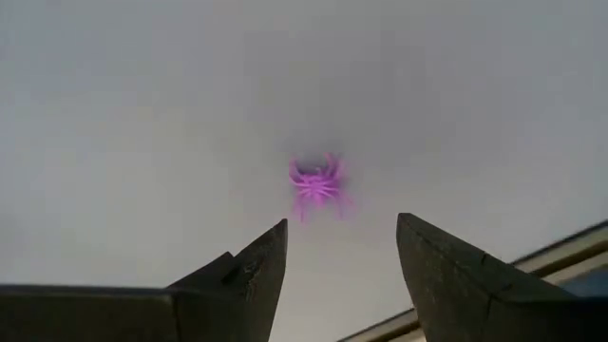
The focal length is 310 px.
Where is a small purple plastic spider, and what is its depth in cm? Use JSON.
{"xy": [317, 184], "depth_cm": 14.0}
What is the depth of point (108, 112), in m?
0.136
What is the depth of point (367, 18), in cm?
11.6
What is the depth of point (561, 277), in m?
0.154
